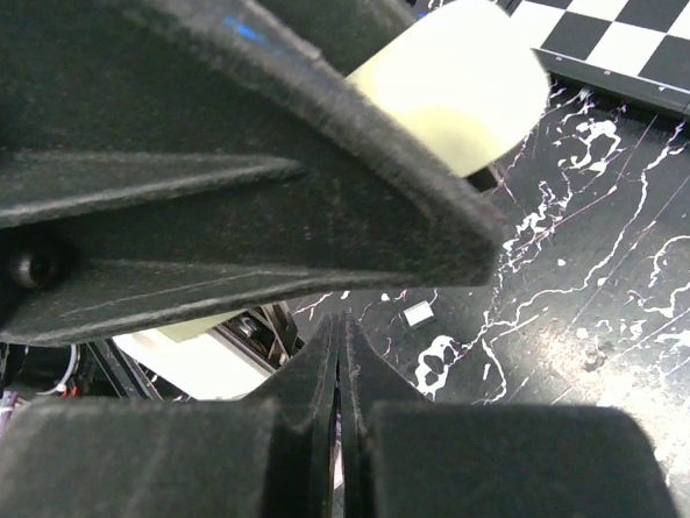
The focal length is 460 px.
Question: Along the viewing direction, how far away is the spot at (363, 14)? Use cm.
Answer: About 8.0 cm

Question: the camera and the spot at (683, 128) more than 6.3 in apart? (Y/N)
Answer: Y

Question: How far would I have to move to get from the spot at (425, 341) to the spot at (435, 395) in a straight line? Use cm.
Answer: About 3.8 cm

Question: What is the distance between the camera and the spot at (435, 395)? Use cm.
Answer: About 31.3 cm

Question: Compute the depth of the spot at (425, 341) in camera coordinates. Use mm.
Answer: About 327 mm

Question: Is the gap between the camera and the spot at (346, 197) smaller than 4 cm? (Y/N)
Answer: N

